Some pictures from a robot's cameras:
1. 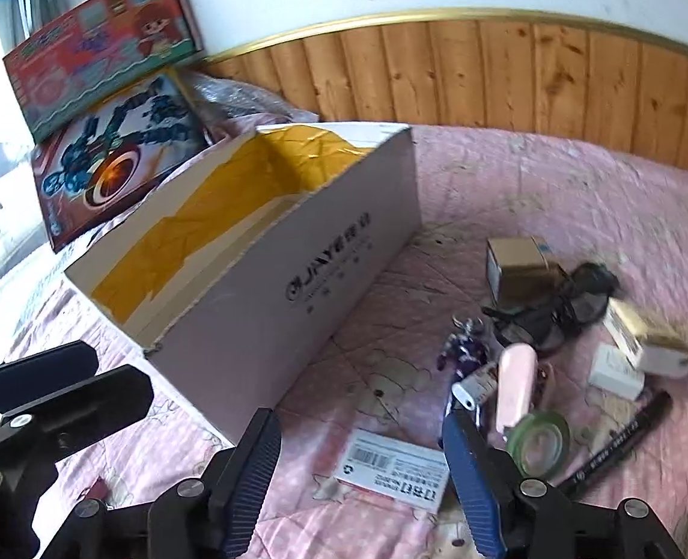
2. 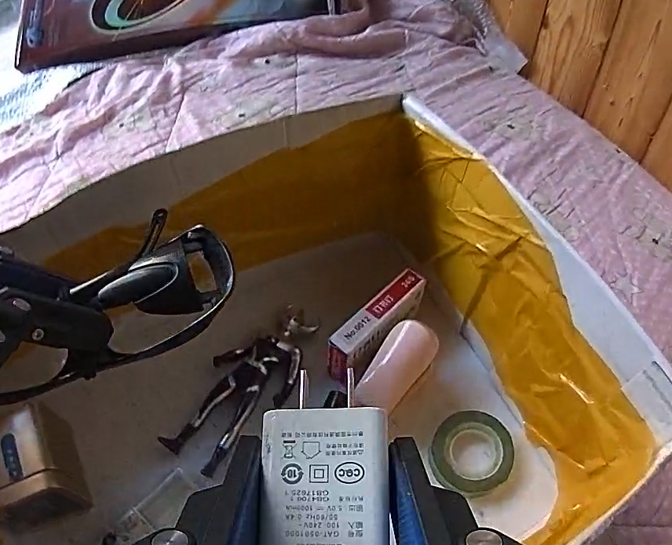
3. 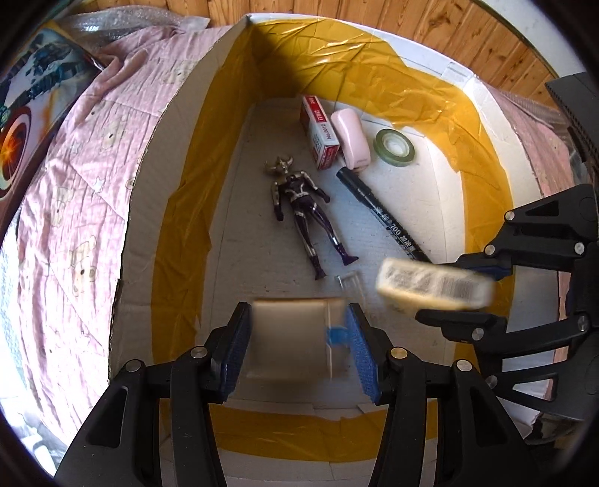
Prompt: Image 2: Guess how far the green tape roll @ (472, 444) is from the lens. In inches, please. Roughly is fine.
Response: Roughly 10 in

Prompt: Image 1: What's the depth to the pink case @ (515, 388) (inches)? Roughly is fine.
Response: Roughly 8 in

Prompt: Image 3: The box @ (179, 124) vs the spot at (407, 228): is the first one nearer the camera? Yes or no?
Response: Yes

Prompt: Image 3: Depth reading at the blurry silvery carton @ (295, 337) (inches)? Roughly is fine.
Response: Roughly 4 in

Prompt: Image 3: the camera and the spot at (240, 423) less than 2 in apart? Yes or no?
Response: No

